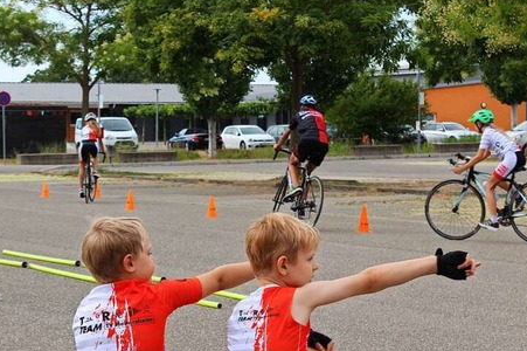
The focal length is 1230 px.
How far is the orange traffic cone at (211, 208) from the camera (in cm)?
1864.1
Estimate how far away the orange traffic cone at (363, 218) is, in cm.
1589.8
